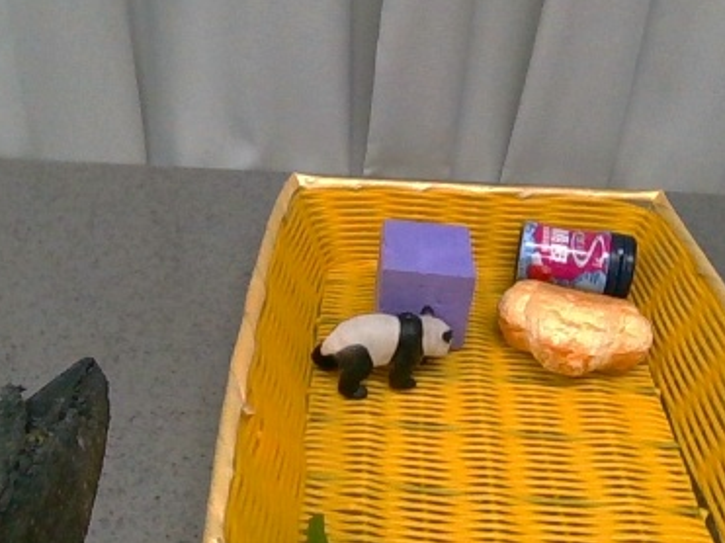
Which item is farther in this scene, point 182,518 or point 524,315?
point 524,315

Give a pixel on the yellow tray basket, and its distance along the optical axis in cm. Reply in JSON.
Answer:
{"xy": [239, 387], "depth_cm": 39.4}

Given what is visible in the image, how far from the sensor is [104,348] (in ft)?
1.691

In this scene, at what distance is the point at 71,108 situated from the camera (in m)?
0.689

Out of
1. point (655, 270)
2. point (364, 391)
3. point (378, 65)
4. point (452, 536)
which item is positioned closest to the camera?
point (452, 536)

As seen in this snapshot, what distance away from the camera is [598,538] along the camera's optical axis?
41.1 cm

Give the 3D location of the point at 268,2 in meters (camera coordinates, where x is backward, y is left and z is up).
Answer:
(-0.629, 0.077, 0.220)

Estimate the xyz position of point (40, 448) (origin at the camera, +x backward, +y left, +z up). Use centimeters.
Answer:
(-8.0, 3.3, -1.8)

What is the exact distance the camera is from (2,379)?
48.7 centimetres

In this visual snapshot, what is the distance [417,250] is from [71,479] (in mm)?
419

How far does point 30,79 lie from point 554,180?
47.8 cm

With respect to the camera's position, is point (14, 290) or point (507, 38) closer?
point (14, 290)

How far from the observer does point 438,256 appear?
49.7 centimetres

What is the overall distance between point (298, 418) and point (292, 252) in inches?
5.18

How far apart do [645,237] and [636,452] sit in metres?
0.181

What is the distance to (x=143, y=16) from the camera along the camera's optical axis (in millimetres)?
650

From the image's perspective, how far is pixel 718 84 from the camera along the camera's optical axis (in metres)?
0.672

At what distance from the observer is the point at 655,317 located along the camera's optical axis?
531 millimetres
